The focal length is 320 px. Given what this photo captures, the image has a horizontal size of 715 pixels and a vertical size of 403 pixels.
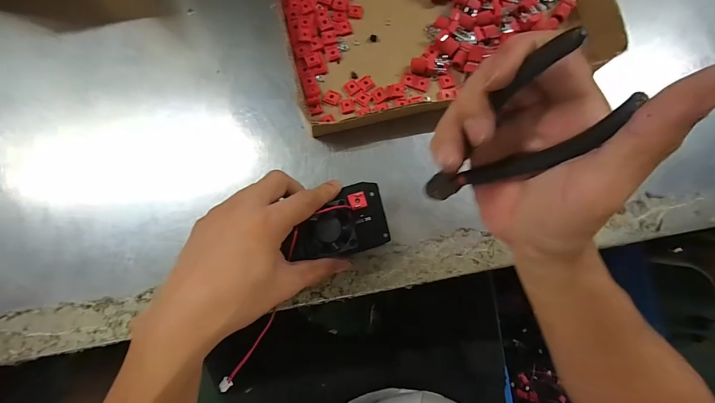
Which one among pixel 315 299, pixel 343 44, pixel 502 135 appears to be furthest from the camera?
pixel 343 44

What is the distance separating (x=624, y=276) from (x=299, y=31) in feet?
3.321

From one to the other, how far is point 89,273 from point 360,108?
282 mm

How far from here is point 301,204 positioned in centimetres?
23.2

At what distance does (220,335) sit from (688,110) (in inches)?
9.55

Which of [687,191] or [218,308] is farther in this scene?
[687,191]

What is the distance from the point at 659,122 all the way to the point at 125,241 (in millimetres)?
361

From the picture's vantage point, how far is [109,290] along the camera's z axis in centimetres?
28.2

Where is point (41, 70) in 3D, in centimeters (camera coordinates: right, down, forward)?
(-30.3, -12.5, 31.0)

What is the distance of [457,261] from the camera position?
0.295 metres

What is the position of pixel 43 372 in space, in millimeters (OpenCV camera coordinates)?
(-580, 314, 597)

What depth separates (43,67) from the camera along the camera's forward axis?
12.22 inches

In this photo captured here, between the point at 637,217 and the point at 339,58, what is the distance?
0.325 meters

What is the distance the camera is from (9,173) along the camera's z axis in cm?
29.4

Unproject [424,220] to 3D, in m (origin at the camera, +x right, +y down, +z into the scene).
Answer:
(0.062, 0.018, 0.299)

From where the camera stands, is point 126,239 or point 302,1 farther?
point 302,1

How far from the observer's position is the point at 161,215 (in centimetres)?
29.1

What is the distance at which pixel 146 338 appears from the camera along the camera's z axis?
19.2 centimetres

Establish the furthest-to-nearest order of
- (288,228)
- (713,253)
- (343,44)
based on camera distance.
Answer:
(713,253), (343,44), (288,228)

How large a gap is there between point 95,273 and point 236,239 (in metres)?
0.179

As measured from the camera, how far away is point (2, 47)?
314 millimetres

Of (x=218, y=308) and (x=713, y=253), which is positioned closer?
(x=218, y=308)

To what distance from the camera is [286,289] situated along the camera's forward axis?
220 mm
